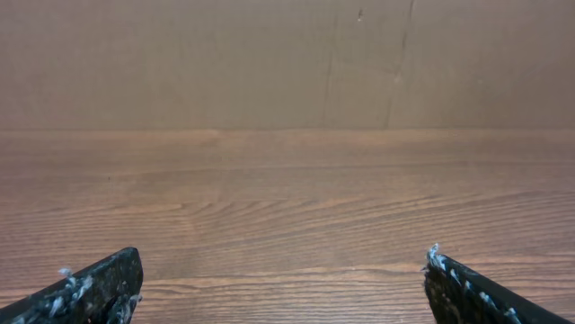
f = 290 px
Report the depth value at the surface at (405, 42). I need it in cm. Answer: The estimated depth of the surface at (405, 42) from the camera is 57.8 cm.
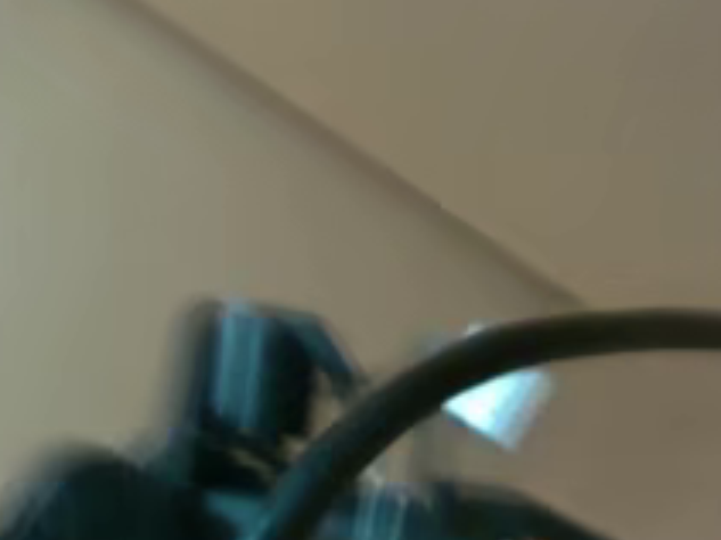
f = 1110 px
Report the depth value at the surface at (295, 193). I need it in cm. Answer: The estimated depth of the surface at (295, 193) from the camera is 115.7 cm.
